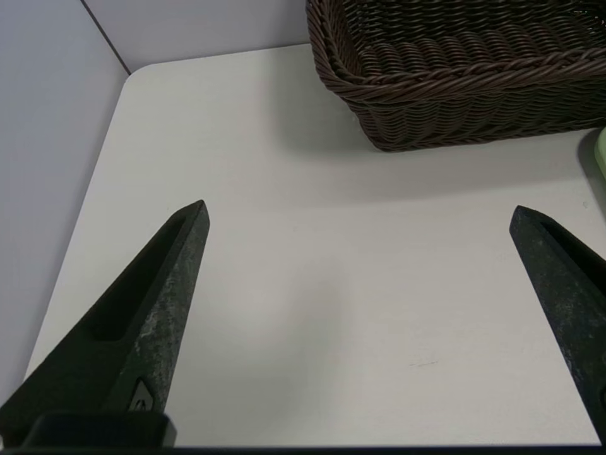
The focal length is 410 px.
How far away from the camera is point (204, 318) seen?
0.294 m

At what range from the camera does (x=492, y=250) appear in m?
0.281

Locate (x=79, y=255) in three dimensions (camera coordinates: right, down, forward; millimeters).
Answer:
(-182, 23, 342)

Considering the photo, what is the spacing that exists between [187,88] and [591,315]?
1.397 feet

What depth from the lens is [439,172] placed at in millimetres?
322

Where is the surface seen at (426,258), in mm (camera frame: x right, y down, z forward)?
(88, 22, 287)

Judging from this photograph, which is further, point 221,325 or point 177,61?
point 177,61

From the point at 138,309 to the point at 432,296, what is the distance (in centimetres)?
22.8

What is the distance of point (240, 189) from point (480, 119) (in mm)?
197

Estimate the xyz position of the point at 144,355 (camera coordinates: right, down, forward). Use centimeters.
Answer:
(-2.9, 2.4, 7.7)

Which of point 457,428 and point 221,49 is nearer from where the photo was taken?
point 457,428

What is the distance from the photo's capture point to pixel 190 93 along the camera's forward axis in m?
0.424

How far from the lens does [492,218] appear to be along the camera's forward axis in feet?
0.959

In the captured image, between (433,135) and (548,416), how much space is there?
20.7 centimetres

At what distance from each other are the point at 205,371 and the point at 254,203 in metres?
0.134

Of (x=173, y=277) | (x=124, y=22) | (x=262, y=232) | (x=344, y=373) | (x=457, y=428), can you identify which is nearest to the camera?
(x=173, y=277)

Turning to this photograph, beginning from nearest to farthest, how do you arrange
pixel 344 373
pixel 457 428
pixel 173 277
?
1. pixel 173 277
2. pixel 457 428
3. pixel 344 373

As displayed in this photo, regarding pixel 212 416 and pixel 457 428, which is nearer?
pixel 457 428

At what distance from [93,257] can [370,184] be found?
0.232 metres

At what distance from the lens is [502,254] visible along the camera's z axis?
278mm

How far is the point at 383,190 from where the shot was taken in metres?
0.322

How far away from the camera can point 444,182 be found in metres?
0.316

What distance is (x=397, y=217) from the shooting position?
1.010ft
